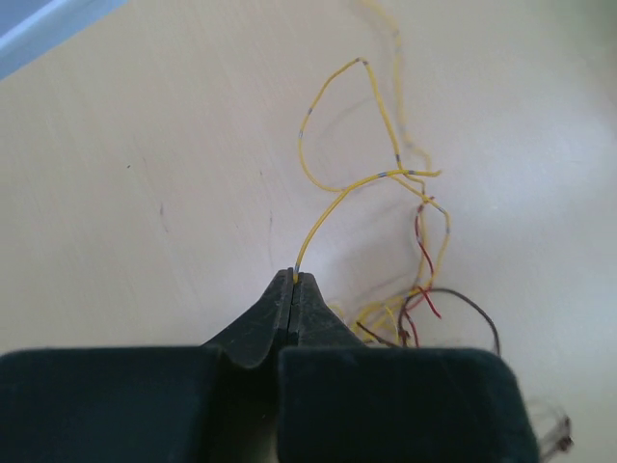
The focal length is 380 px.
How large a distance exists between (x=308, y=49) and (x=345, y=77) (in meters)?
0.032

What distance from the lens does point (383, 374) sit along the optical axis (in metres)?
0.033

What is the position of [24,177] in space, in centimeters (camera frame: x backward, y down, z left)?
(-27.9, -4.4, 21.4)

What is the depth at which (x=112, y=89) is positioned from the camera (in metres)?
0.270

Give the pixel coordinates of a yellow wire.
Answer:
(328,206)

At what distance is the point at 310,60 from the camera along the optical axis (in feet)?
0.808

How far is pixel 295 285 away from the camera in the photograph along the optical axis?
0.124 metres

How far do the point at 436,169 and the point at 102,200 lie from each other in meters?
0.229

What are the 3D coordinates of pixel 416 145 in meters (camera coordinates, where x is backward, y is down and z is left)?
(-0.233, -0.057, -0.065)

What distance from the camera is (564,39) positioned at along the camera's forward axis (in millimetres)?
221

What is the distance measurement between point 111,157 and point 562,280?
30.4 centimetres

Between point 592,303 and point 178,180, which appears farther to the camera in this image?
point 178,180

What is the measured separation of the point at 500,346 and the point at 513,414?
0.714 feet

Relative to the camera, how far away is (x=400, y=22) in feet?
0.779

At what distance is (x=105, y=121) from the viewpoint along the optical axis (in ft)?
0.884

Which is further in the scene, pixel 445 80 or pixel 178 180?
pixel 178 180

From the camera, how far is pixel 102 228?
0.266 metres
